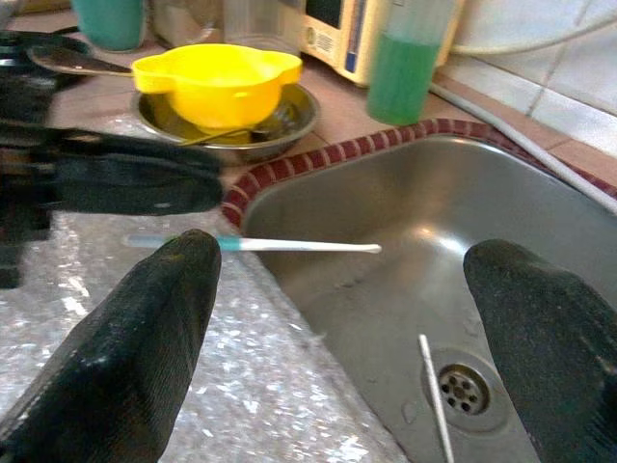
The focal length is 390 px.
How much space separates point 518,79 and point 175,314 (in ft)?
1.67

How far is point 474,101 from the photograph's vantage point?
0.47 meters

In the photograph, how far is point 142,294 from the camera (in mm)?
68

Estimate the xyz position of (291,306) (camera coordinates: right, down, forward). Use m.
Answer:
(-0.009, 0.041, 0.199)

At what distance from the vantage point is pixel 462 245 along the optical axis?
0.47 m

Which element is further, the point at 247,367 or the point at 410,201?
the point at 410,201

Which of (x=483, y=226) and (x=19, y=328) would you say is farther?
(x=483, y=226)

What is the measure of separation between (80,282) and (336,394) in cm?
14.0

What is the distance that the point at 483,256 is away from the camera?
93 millimetres

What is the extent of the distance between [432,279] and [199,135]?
304 millimetres

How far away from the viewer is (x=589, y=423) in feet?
0.20

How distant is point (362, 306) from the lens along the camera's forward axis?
426mm

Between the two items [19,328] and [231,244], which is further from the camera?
[231,244]

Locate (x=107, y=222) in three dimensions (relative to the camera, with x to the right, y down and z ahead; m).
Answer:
(-0.121, -0.003, 0.230)

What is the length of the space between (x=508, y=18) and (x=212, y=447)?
0.52 meters

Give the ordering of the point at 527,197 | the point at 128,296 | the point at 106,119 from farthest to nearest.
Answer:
the point at 527,197 > the point at 106,119 > the point at 128,296

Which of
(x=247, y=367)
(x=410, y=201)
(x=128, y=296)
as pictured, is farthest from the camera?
(x=410, y=201)

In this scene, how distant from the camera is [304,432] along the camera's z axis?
0.491ft

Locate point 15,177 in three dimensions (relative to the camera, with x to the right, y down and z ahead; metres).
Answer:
(-0.102, -0.017, 0.133)

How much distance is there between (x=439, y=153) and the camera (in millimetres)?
426

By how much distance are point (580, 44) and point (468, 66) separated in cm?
12.7

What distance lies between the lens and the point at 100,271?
202 millimetres

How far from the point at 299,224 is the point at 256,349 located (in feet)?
0.66
